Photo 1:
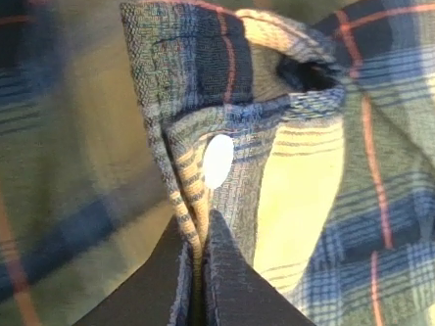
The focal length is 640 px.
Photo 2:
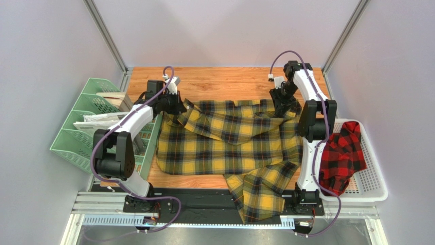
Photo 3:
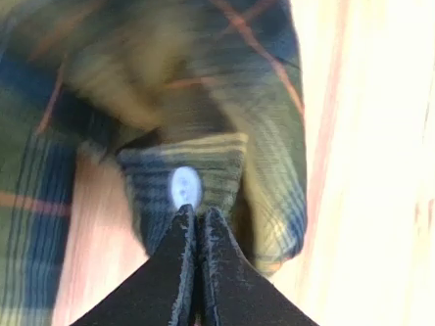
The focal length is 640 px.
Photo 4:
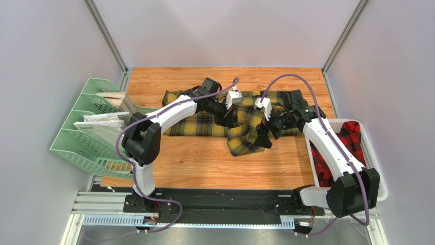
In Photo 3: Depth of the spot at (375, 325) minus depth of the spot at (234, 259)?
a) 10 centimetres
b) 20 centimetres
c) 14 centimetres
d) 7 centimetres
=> b
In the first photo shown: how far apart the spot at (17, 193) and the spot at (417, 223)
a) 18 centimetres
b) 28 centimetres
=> a
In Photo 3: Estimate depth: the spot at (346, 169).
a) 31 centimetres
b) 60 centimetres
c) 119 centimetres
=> a
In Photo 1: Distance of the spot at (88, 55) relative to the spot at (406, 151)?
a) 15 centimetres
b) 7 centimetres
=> a
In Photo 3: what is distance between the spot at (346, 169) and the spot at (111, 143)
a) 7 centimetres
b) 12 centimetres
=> b
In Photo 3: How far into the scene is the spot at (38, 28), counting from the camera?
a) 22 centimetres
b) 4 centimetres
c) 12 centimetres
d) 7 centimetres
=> a
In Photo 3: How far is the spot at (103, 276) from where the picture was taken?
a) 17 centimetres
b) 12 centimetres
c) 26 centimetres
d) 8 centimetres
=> c
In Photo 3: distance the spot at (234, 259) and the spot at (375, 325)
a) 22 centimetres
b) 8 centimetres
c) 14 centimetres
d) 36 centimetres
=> a
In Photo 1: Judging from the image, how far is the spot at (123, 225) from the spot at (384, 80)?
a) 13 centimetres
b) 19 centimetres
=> a
